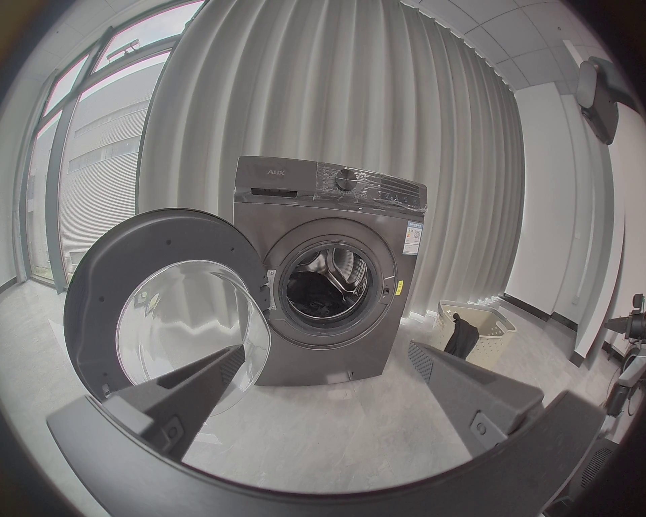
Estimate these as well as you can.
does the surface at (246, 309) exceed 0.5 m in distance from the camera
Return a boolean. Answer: false
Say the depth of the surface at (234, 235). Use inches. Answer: 12.9 in
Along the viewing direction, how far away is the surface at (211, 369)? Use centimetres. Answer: 6.5 cm
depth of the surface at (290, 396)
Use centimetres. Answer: 58.5 cm
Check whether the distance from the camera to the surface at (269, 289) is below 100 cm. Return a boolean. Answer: true
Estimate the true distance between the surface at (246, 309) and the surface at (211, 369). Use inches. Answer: 11.8 in
